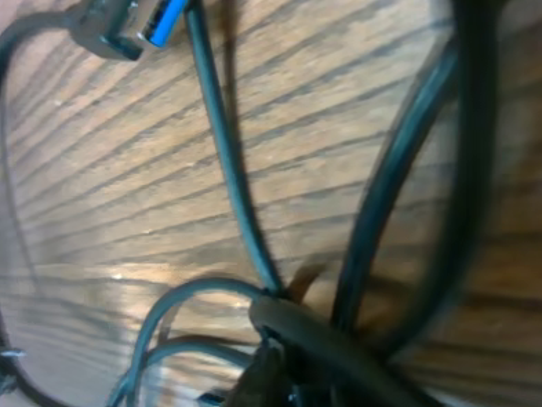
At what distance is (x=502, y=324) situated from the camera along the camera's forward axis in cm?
7.5

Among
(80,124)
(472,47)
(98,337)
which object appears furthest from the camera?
(98,337)

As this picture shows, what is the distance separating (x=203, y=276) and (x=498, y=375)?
7.8 cm

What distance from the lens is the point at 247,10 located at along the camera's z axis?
0.09 m

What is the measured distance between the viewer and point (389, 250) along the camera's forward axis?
8.6 centimetres

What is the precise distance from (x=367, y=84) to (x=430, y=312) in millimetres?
45

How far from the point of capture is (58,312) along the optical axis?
0.643 ft

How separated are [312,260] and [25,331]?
0.609 ft

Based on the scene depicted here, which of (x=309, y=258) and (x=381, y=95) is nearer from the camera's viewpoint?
(x=381, y=95)

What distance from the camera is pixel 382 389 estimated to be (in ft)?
0.25

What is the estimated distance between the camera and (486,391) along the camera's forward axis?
0.265ft

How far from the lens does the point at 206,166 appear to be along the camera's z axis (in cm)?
11.3

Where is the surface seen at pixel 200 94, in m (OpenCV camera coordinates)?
(-0.016, -0.025, 0.107)

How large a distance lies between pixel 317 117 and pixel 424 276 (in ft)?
0.12

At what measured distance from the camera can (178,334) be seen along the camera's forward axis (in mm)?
143

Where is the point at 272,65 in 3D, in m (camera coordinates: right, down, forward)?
(0.001, -0.028, 0.091)

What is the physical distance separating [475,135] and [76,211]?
0.445 ft

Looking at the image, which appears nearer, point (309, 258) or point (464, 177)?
point (464, 177)

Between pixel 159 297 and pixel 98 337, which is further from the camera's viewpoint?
pixel 98 337

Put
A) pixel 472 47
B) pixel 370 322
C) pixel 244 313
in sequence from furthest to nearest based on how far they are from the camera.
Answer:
1. pixel 244 313
2. pixel 370 322
3. pixel 472 47

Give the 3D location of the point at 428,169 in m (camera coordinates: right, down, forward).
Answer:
(0.028, -0.006, 0.076)

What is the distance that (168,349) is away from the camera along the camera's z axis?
0.483 feet

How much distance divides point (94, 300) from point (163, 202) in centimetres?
6.6
